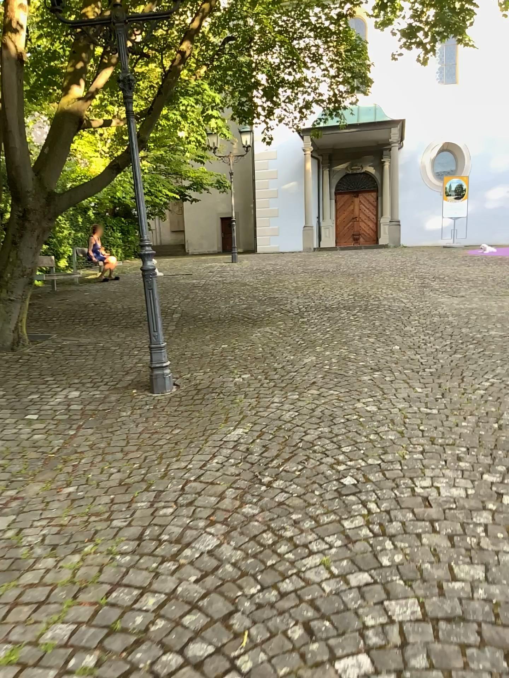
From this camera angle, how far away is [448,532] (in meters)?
2.15

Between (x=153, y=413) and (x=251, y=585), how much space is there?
2314 millimetres

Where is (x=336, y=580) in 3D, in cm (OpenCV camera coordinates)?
(28, 85, 193)

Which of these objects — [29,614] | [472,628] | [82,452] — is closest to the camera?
[472,628]

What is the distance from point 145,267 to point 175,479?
2.11m

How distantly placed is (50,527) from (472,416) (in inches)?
93.7

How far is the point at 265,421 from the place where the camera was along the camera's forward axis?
360 centimetres

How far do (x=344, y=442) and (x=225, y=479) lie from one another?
2.36 feet

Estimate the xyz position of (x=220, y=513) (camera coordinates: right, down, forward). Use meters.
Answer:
(-0.15, 0.80, 2.47)

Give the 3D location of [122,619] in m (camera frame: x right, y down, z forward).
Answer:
(-0.43, 0.94, 1.84)

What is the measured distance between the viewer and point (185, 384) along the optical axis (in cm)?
470

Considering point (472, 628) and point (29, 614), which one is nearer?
point (472, 628)

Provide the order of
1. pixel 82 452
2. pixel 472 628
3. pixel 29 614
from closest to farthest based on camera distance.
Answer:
1. pixel 472 628
2. pixel 29 614
3. pixel 82 452

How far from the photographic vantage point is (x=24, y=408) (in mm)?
4508

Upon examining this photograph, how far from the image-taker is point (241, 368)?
4.91 metres

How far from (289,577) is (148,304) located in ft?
9.25

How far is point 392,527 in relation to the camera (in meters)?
2.22

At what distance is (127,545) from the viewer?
2285 millimetres

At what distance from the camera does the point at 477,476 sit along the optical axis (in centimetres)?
258

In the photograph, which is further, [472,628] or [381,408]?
[381,408]

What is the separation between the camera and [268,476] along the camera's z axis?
2789mm

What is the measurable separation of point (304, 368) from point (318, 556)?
8.81 ft
